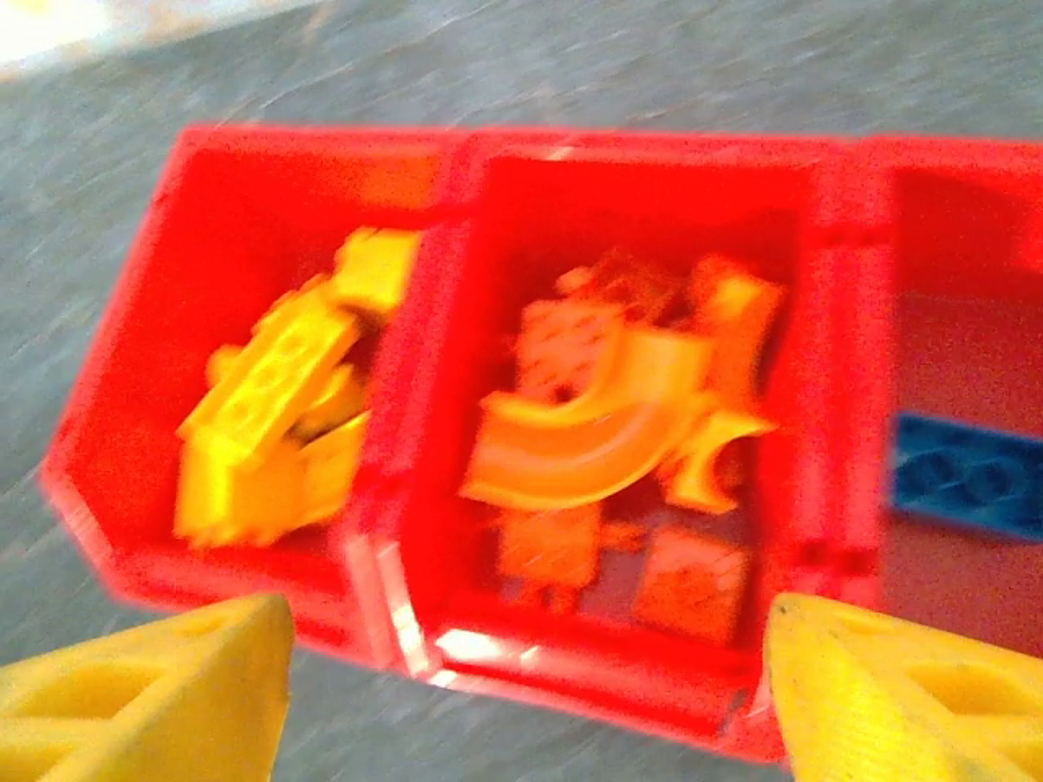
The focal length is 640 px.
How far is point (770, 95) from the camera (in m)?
0.289
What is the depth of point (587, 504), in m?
0.216
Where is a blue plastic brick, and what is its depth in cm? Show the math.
Position in the image: (968, 476)
Endpoints: (960, 525), (980, 429)
Apparent size = sqrt((980 - 960)^2 + (525 - 429)^2) = 98 px
True size: about 3.2 cm
Depth = focal length * true size / apparent size = 640 * 3.2 / 98 = 20.9 cm
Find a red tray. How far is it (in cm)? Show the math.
Position in the image: (393, 590)
Endpoints: (538, 703), (554, 131)
Apparent size = sqrt((554 - 538)^2 + (703 - 131)^2) = 572 px
True size: about 18.3 cm
Depth = focal length * true size / apparent size = 640 * 18.3 / 572 = 20.5 cm
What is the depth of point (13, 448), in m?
0.315
